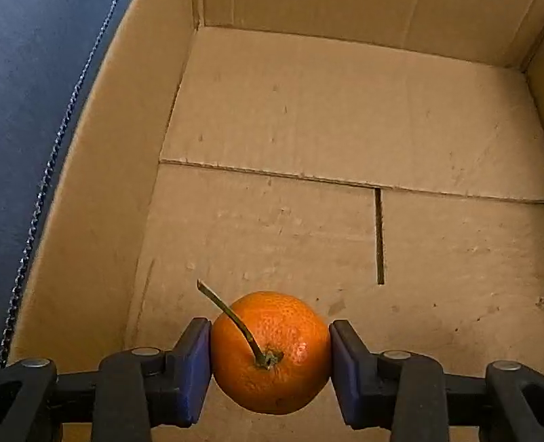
The camera sees the surface at column 54, row 114 at a depth of 11.2 inches.
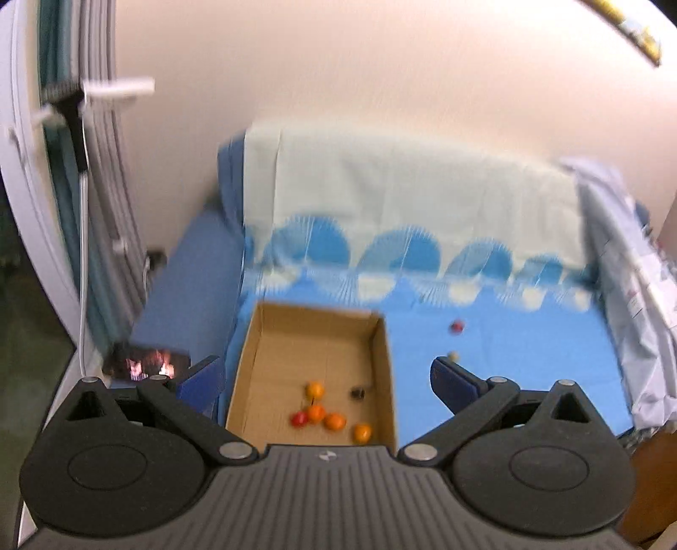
The camera sees the surface at column 517, row 332 at a depth of 33.4 inches.
